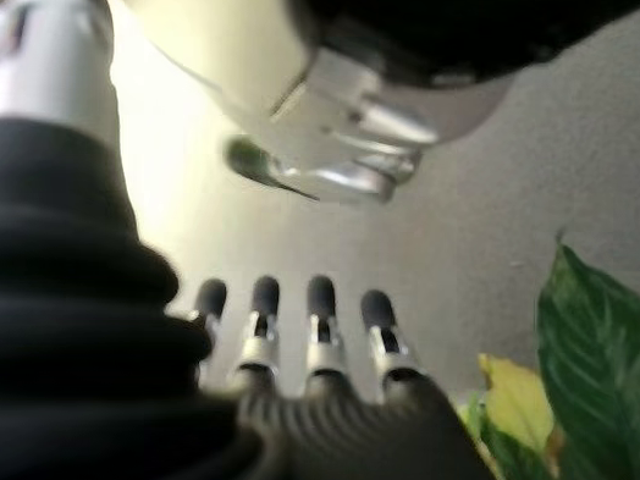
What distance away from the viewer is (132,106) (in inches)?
24.41

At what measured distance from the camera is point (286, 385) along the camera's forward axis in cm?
67.2

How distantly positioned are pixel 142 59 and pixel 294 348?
21.84 inches

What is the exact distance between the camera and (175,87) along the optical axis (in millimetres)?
619

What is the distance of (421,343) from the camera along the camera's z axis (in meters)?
0.668

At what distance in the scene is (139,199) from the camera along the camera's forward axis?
25.10 inches

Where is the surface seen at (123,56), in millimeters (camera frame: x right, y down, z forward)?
(-328, -308, 611)

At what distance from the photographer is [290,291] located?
65.8cm

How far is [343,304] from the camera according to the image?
66.3cm

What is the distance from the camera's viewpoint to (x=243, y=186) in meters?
0.638

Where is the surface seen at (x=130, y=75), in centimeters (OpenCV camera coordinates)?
(-32.0, -27.9, 61.5)
